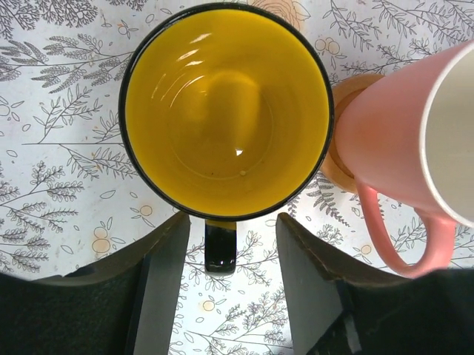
Operator: Camera distance of the tan coaster?
Robot: 21.1 centimetres.
Operator: will need to grip the yellow cup located at 221,112, how wide is it
Robot: 8.6 centimetres.
Operator: Which one is farther, camera-wise: the yellow cup located at 221,112 or the pink cup located at 393,140?
Robot: The yellow cup.
Operator: How distant is the yellow cup located at 221,112 from the tan coaster located at 341,159?
Robot: 9.5 centimetres.
